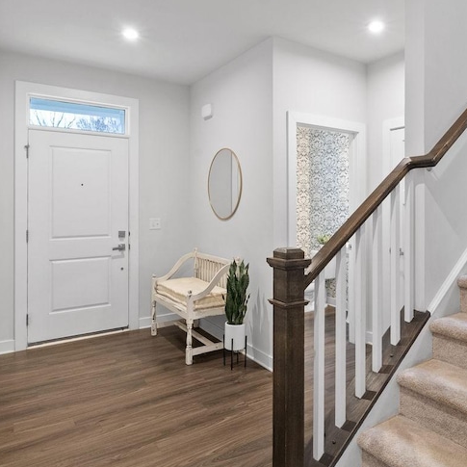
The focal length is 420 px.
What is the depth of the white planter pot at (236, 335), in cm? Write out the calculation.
Edge pixels: (234, 324), (234, 352)
True size ≈ 23.7 cm
Size in pixels = 352 − 324 = 28 px
Distance from the camera = focal length × true size / size in pixels = 420 × 23.7 / 28 = 355.5 cm
